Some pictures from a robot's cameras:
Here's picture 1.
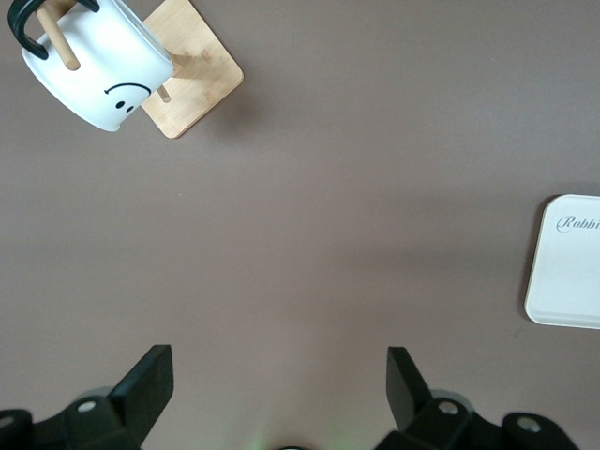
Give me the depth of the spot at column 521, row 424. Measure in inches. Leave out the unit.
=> 3.8
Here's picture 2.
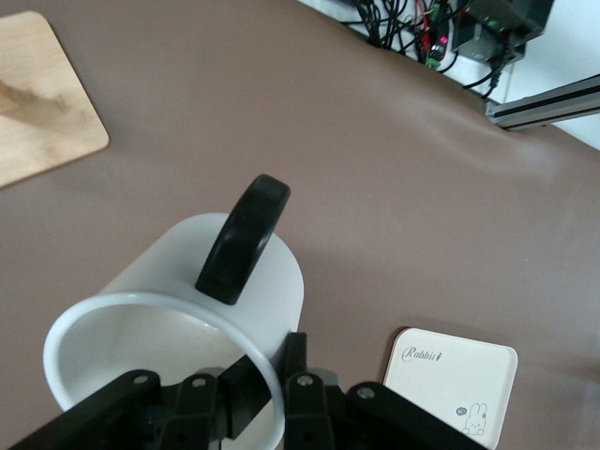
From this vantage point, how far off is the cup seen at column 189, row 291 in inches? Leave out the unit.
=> 4.8
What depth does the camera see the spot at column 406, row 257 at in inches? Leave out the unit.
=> 24.5
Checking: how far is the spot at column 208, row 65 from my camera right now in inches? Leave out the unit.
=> 19.2
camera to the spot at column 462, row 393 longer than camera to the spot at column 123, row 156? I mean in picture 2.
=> yes
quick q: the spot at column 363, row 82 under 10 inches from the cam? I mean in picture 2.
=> no
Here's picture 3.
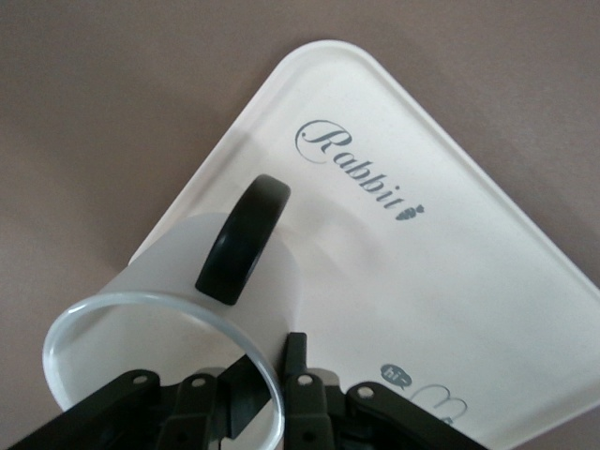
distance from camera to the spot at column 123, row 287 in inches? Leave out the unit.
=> 4.7
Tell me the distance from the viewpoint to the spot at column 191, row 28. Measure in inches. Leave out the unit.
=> 7.5
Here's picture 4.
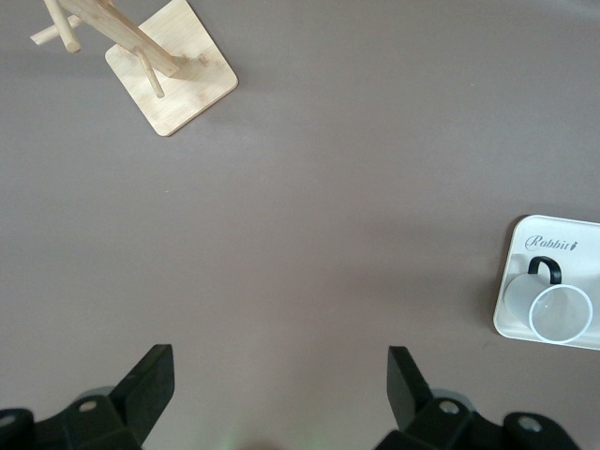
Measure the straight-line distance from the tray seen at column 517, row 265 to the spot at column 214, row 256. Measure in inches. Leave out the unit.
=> 20.7
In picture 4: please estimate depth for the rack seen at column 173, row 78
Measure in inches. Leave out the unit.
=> 23.2
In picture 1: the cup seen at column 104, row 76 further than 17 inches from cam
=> no
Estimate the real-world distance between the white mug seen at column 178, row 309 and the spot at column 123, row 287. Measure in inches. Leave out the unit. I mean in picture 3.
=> 0.8
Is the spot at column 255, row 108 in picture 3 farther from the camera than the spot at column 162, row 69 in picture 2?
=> no
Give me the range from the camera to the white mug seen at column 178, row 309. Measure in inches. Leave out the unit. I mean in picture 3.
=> 4.5
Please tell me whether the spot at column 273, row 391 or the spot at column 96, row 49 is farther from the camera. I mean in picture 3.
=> spot at column 96, row 49
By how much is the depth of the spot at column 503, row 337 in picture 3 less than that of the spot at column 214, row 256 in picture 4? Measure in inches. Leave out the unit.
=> 15.5
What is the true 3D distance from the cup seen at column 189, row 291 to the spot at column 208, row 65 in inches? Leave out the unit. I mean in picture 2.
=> 17.6
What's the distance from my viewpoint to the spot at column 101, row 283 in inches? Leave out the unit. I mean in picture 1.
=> 25.6
